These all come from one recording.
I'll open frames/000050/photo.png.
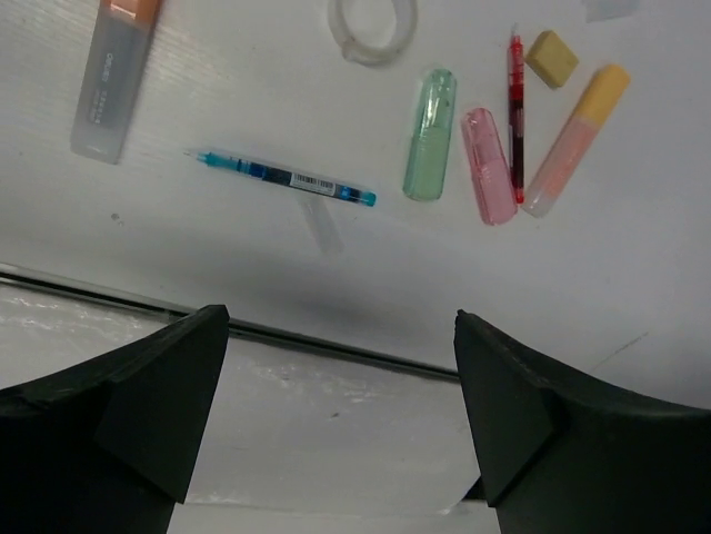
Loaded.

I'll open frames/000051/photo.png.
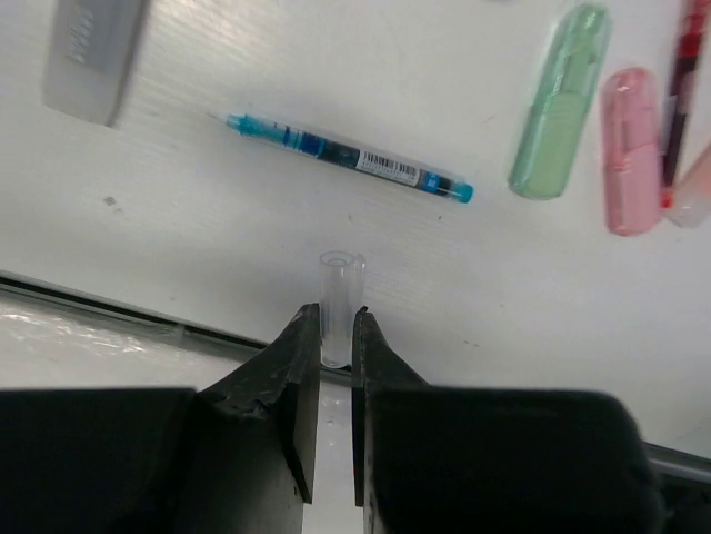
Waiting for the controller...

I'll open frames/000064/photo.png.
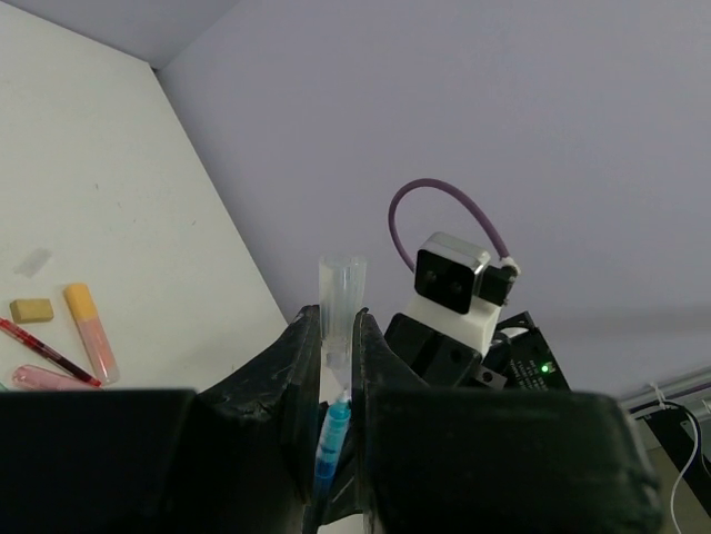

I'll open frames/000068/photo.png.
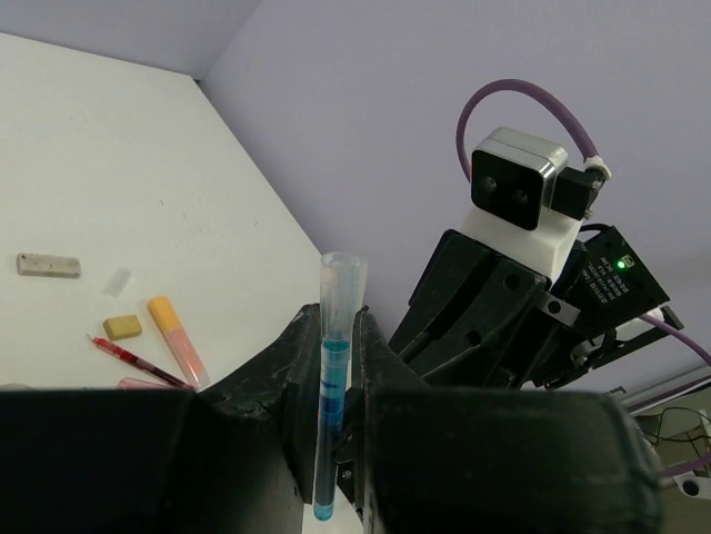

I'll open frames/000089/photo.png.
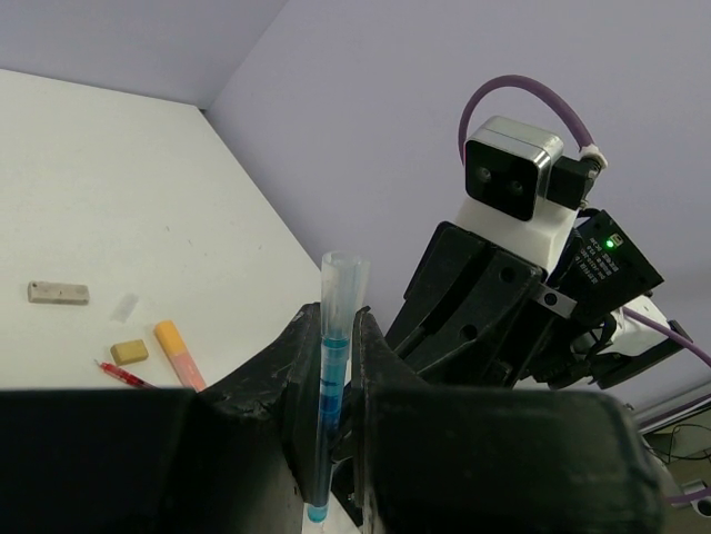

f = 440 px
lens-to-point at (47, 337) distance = 16.7 inches
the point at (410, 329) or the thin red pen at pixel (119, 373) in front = the point at (410, 329)
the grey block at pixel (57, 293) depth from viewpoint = 17.6 inches
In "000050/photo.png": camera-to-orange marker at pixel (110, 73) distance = 9.1 inches
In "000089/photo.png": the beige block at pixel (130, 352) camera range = 18.4 inches
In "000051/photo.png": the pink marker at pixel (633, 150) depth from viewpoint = 8.4 inches
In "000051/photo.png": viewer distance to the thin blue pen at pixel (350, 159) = 7.5 inches
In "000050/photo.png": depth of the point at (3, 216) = 9.4 inches
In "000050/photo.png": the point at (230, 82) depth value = 10.0 inches
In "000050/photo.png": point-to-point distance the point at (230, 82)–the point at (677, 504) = 10.6 inches
